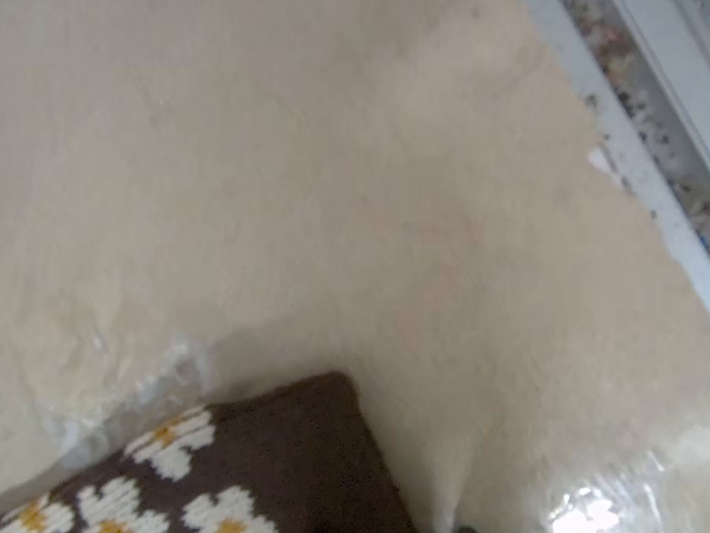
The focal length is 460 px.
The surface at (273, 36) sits 0.092 meters from the camera.
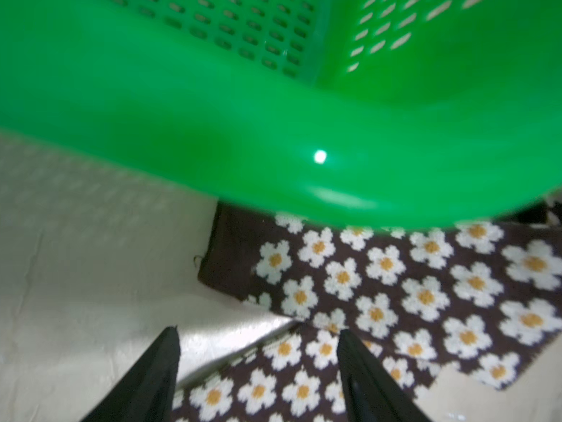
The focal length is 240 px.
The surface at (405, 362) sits 0.148 meters from the camera.
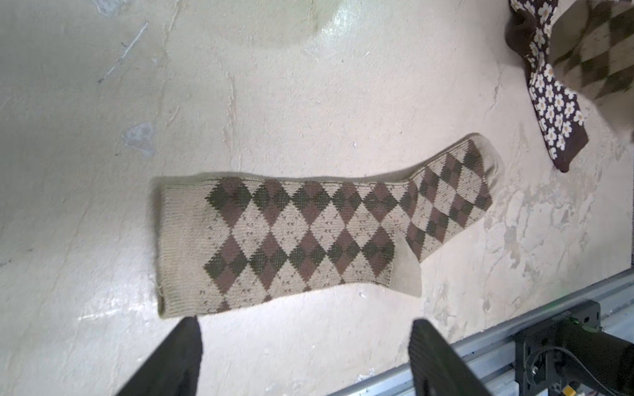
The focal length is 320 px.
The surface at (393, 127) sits 0.258 meters from the camera.
